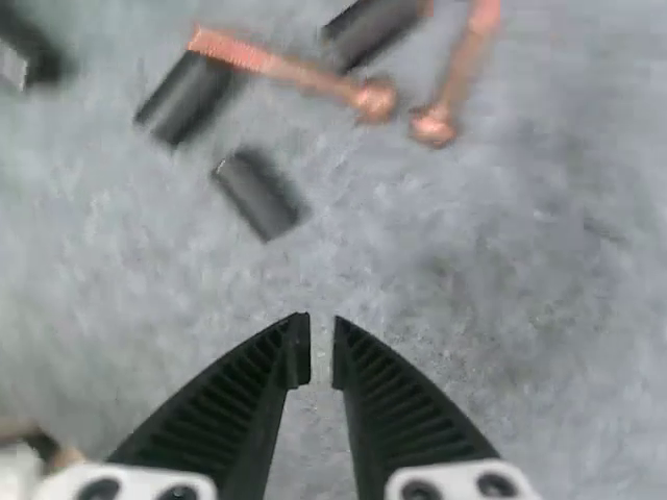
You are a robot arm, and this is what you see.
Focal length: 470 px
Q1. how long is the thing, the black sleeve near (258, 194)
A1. Around 37mm.

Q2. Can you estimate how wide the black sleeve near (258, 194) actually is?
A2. Around 22mm.

